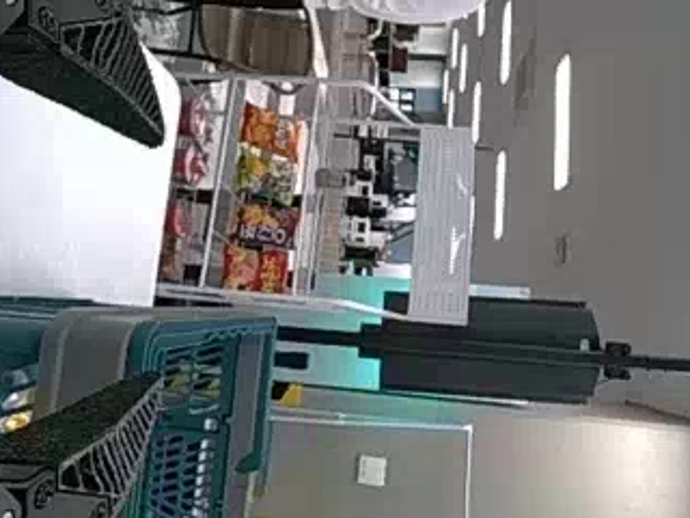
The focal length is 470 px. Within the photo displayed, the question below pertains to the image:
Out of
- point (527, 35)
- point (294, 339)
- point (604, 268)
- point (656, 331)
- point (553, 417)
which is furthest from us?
point (527, 35)

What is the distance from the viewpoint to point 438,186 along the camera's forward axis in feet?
5.364

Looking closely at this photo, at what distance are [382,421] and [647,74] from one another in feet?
9.304

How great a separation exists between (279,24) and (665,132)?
2327 mm

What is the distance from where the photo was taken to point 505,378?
5.090 ft

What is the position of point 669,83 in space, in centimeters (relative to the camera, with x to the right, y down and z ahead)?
(195.7, -106.1, 277.3)

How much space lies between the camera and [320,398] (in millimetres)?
2278

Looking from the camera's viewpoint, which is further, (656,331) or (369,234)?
(369,234)

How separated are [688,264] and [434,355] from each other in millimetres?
1800

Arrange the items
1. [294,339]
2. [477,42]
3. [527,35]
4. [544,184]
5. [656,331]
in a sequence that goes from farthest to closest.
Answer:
[477,42] > [527,35] > [544,184] > [656,331] > [294,339]

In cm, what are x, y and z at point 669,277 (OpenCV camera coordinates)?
(182.8, 10.4, 259.9)

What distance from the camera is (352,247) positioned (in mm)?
8143

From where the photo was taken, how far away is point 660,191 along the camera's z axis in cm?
275.7

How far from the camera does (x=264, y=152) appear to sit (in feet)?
5.361

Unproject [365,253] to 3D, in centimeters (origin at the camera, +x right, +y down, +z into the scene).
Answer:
(35.7, -9.4, 814.1)

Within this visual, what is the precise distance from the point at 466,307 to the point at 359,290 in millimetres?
898

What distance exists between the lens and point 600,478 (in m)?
2.095

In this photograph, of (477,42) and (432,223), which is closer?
(432,223)

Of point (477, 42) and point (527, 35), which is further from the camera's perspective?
point (477, 42)

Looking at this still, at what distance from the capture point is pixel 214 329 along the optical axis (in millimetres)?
385

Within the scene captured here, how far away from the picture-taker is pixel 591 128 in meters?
3.863

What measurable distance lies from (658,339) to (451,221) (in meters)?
1.852

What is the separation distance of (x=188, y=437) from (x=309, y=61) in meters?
2.071
